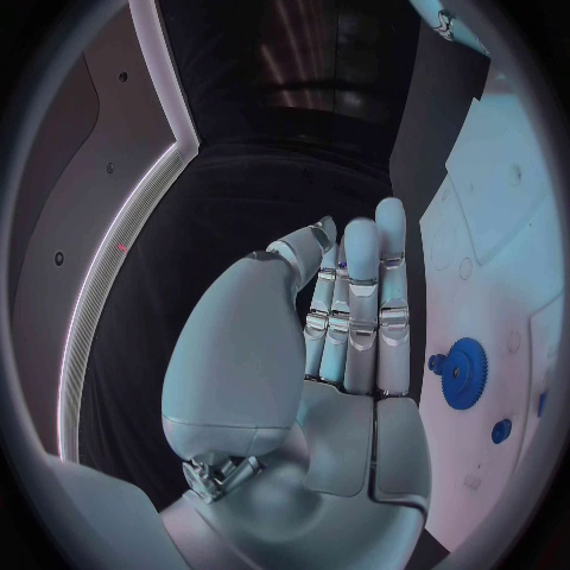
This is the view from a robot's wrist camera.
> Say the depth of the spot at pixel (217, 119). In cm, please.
It's roughly 101.5 cm from the lens.
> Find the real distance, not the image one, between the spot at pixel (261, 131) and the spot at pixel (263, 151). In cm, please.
About 15.9 cm.
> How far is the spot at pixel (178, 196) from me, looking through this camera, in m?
1.033 m or so.
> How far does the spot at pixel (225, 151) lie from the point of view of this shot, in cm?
It's roughly 114.0 cm from the lens.
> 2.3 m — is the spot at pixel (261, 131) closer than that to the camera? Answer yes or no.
Yes.
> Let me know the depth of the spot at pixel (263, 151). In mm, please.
Looks like 1020 mm.
